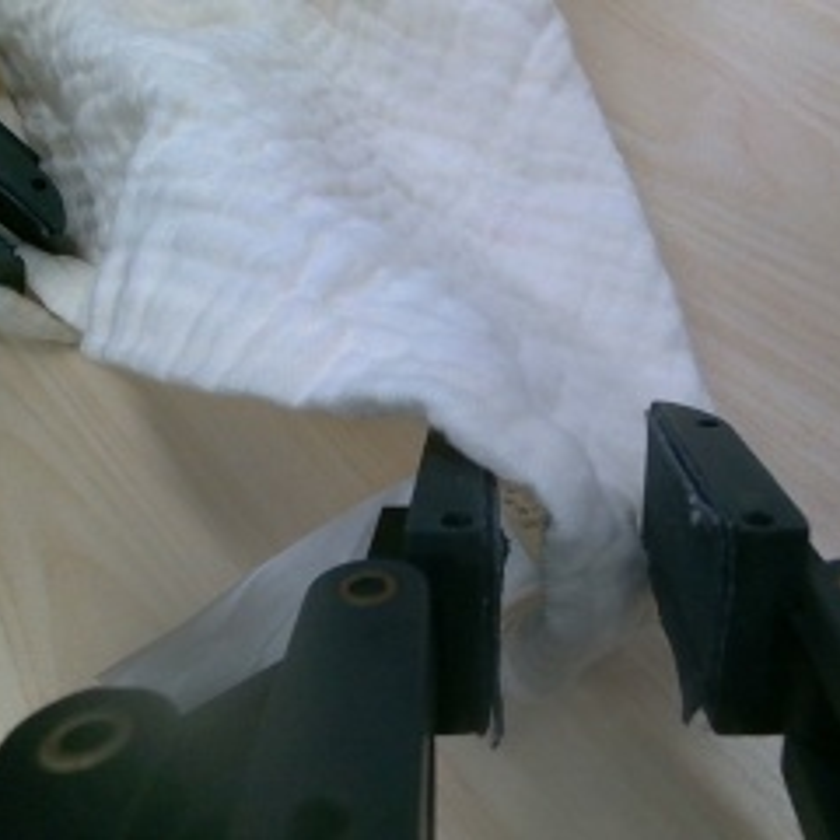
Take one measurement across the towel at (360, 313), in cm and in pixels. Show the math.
Physical span ≈ 10.6 cm
Edges: (153, 377), (645, 226)
Span in the image = sqrt((645 - 153)^2 + (377 - 226)^2) = 515 px
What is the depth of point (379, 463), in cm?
15.0
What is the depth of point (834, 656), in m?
0.064
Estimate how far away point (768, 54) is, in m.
0.188
